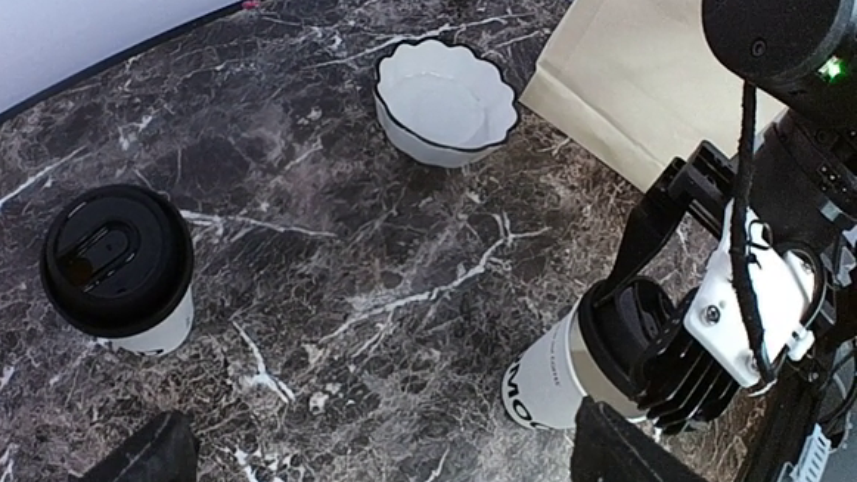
(1) Should a rope on the black lid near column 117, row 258 be pulled rightwards to centre it in the frame?
Solution: Yes.
(2) If I flick the black lid sideways toward whichever left-or-right border of the image is closest, does it go left or right?
Solution: Left.
(3) Tapping the brown paper bag near column 629, row 78 on its left edge sends it which way, away from the centre or toward the centre of the image?
Solution: Away from the centre.
(4) Pushing the brown paper bag near column 629, row 78 leftward: does that bring it nearer the image centre?
Solution: Yes.
